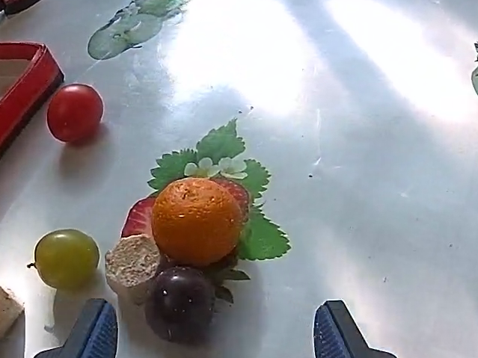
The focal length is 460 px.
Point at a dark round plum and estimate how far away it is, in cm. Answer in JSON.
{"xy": [179, 301], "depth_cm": 15.3}
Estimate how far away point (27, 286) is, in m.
0.20
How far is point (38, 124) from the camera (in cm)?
28.0
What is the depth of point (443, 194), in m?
0.17
